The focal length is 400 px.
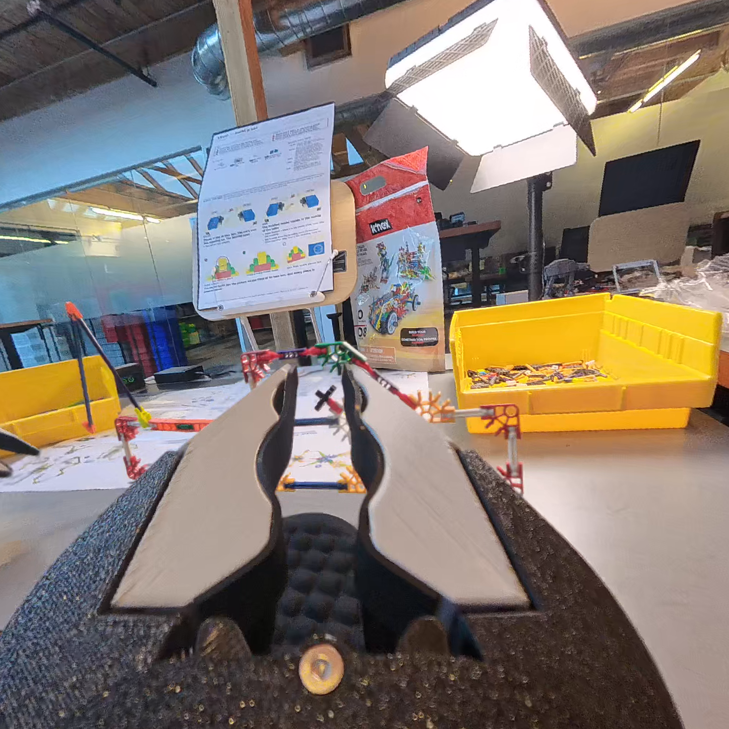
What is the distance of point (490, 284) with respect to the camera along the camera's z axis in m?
3.714

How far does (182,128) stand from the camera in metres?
4.199

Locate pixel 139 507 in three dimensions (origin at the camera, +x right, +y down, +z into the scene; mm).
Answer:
(-45, 29, 72)

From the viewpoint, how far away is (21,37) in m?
3.733

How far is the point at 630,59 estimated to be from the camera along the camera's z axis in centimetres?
392.4

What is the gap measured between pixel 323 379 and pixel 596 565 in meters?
0.610

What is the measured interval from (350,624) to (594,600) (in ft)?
0.474

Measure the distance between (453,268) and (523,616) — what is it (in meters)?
3.282

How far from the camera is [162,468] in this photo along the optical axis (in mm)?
83

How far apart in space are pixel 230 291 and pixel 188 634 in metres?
0.793

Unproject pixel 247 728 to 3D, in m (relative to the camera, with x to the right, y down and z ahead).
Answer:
(-0.014, 0.042, 0.040)

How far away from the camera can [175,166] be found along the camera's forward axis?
4.436 meters

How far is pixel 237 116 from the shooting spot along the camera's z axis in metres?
2.802

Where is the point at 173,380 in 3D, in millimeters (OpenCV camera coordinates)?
(-485, 46, 957)

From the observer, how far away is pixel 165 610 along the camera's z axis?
5.5 cm

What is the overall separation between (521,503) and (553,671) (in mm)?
32

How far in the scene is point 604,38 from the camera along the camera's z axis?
11.140ft
